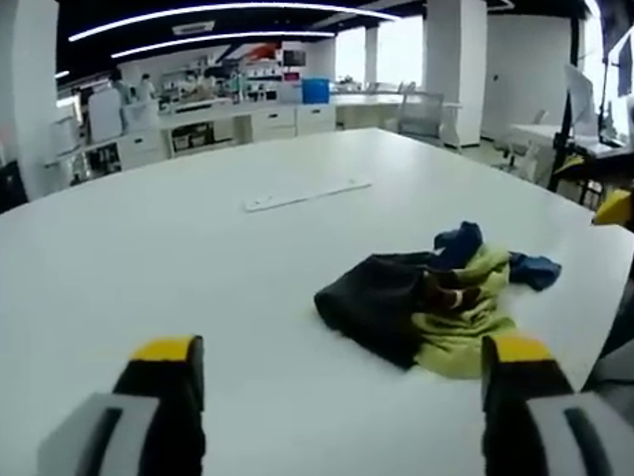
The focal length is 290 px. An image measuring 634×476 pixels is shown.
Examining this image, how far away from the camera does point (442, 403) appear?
8.36 inches

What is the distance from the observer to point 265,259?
0.425 m

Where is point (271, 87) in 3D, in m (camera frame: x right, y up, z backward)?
(-0.976, 3.013, -5.221)

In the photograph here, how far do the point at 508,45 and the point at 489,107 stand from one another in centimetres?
122.7

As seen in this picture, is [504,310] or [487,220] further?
[487,220]

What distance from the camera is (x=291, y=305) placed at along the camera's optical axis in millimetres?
343

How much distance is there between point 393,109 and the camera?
299.2 centimetres

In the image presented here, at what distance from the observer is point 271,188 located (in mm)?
669

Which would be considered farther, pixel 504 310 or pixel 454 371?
pixel 504 310

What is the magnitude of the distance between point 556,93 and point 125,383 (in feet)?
16.644

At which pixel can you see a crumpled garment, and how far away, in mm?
(428, 298), 274 mm

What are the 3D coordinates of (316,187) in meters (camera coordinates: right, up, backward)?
(-0.002, 0.118, -0.666)

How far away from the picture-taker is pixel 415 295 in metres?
0.277

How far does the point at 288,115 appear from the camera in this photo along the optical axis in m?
2.404

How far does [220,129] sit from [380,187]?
449.7cm

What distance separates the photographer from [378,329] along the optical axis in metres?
0.271

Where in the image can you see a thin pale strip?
(306,195)

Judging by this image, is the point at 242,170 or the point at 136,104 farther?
the point at 136,104

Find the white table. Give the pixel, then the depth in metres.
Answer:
[163,253], 0.449 metres

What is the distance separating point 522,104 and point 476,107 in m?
0.841
